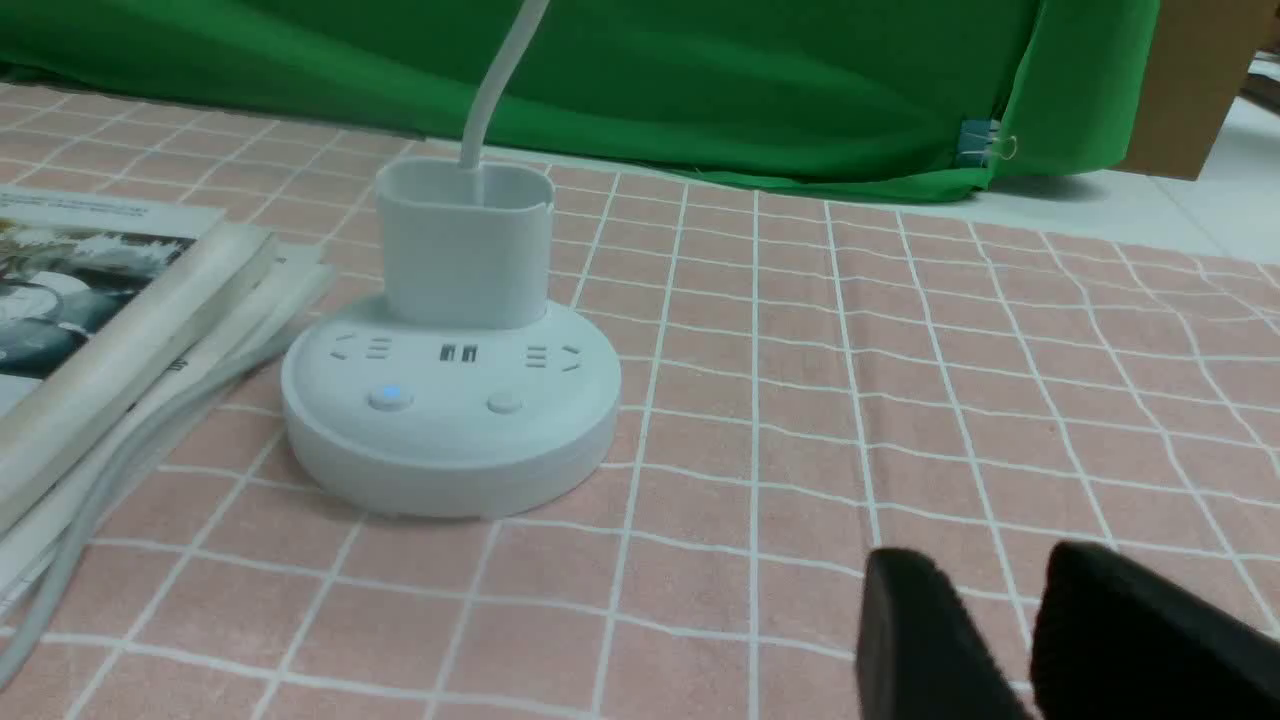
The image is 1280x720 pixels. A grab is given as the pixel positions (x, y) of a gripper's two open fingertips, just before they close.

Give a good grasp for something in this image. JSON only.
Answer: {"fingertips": [[487, 144], [518, 110]]}

